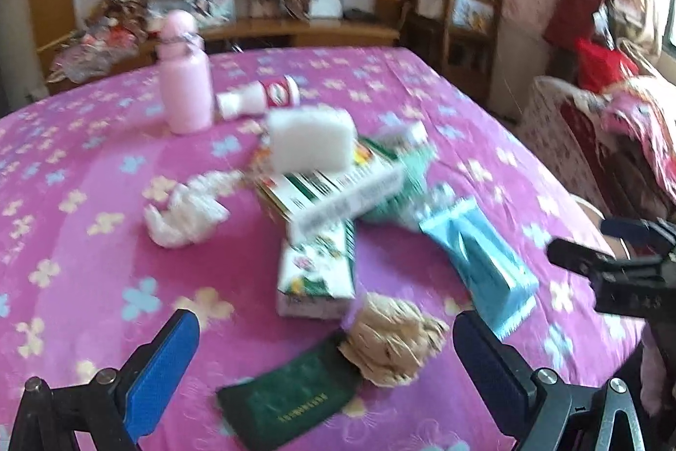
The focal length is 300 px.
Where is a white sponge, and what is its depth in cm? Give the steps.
Position in the image: (309, 139)
Endpoints: (269, 140), (356, 138)
Span in pixels = sqrt((356 - 269)^2 + (140 - 138)^2) = 87 px
Physical span ≈ 5.9 cm
Distance = focal length * physical span / span in pixels = 300 * 5.9 / 87 = 20.3 cm
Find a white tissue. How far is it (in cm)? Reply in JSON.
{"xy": [192, 214], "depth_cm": 22.7}
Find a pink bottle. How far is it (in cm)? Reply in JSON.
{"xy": [184, 66], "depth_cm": 30.0}
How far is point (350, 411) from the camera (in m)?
0.161
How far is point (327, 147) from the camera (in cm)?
19.8
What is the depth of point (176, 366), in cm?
8.5
